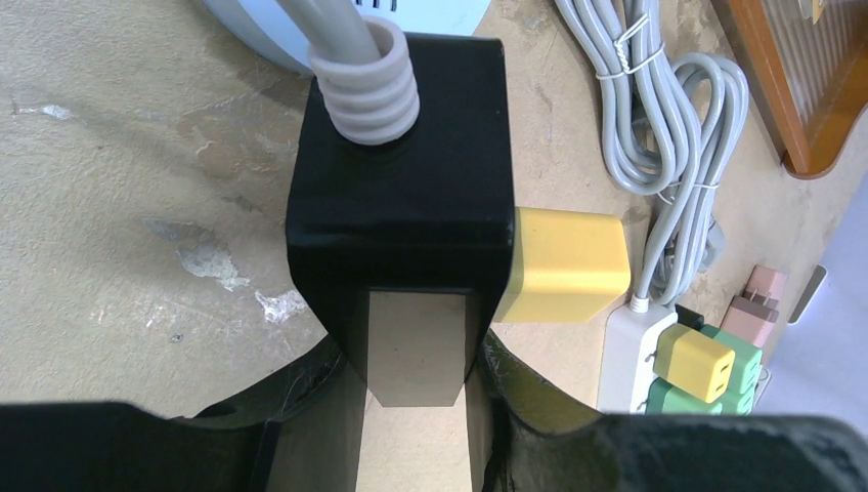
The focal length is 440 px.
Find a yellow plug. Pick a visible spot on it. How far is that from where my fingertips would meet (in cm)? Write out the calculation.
Where the fingertips would meet: pixel (417, 325), depth: about 14.8 cm
Yellow plug: pixel (694, 359), depth: about 31.5 cm
Ahead = object depth - fingertip depth = 31.5 - 14.8 = 16.7 cm
Right of the fingertips: about 19.1 cm
Down from the fingertips: about 5.3 cm
Straight-line distance = sqrt(ahead^2 + right^2 + down^2) = sqrt(16.7^2 + 19.1^2 + 5.3^2) = 25.9 cm
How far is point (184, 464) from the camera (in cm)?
4.5
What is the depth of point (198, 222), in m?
0.153
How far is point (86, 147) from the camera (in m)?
0.129
